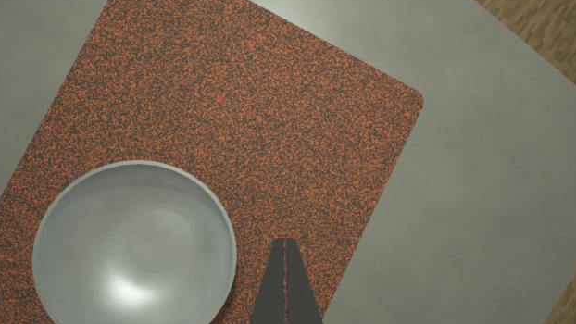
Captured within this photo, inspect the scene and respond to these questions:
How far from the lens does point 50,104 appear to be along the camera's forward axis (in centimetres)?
25.4

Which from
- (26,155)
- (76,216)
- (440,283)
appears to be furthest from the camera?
(440,283)

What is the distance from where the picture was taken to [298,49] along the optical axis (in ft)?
0.90

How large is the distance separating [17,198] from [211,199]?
184 mm

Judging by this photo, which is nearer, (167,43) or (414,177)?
(167,43)

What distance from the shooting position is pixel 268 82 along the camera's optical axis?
10.71 inches

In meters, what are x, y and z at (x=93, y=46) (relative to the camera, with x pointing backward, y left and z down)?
(-0.257, 0.184, -0.110)

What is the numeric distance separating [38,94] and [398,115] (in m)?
0.35

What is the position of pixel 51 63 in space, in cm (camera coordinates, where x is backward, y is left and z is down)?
(-25.4, 22.3, -9.3)

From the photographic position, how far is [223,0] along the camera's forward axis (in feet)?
0.88

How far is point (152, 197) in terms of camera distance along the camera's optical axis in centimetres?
25.6

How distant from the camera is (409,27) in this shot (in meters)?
0.29

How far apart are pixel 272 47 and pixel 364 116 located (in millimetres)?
116

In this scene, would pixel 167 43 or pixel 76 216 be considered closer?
pixel 76 216

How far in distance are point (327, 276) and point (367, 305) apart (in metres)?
0.05

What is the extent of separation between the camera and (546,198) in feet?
0.99

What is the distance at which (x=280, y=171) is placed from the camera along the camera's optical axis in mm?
273

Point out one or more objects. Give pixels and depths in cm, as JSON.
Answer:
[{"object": "bowl", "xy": [134, 249], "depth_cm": 25.6}]
